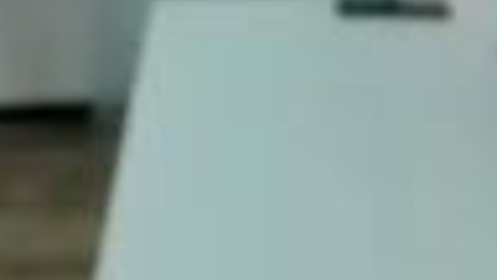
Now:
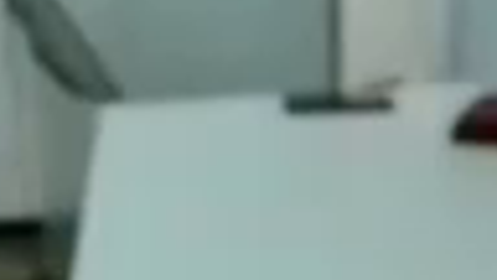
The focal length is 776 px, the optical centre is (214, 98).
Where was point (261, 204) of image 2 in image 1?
[305, 112]
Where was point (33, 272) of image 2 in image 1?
[82, 156]
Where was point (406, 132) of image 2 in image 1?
[460, 43]
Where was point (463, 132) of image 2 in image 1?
out of view
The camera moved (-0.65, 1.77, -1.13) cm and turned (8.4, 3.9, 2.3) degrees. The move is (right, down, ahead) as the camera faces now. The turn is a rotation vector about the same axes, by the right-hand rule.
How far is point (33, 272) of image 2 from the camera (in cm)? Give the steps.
Match in image 1: (82, 156)
Lens distortion: small
Corrected for the turn = (82, 156) rotated by (-8.4, -3.9, -2.3) degrees = (28, 281)
Disparity in y = 281 - 272 = 9 px, too small to triangulate
Depth ~ 241.2 cm
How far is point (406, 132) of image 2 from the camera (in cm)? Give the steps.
Match in image 1: (460, 43)
Lens distortion: too large to triangulate
Depth ~ 100.8 cm
